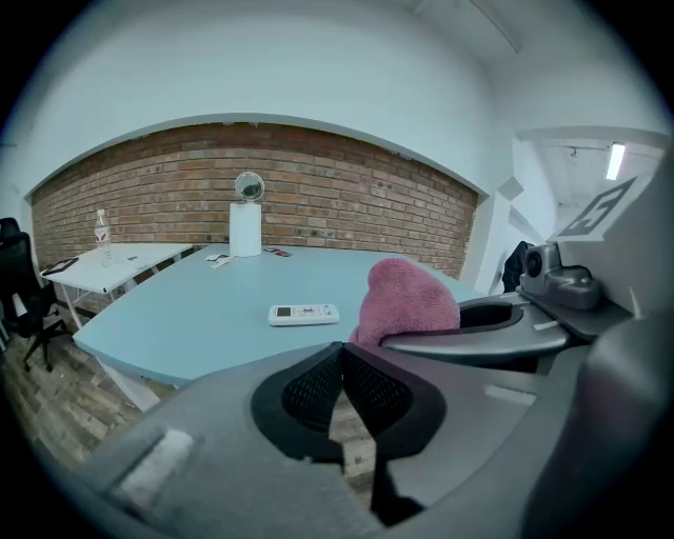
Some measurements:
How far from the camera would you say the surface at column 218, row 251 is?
It's 0.625 meters away.
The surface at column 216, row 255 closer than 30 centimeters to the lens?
no
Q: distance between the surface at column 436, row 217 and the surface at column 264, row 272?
I'd say 1.256 meters.
